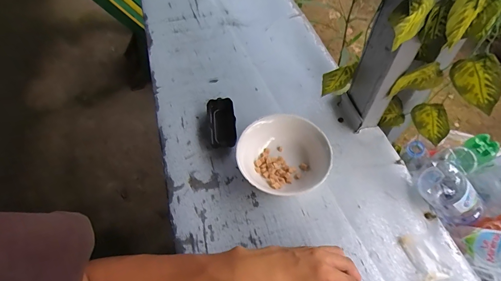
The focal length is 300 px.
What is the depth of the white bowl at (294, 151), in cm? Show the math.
Edges: (235, 154), (333, 154)
Physical size: about 16.7 cm
Apparent size = 333 - 235 = 98 px
Distance = focal length * physical size / apparent size = 300 * 16.7 / 98 = 51.1 cm
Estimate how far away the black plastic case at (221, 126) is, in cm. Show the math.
Edges: (219, 97), (225, 147)
Physical size: about 9.7 cm
Apparent size = sqrt((225 - 219)^2 + (147 - 97)^2) = 50 px
Distance = focal length * physical size / apparent size = 300 * 9.7 / 50 = 58.2 cm
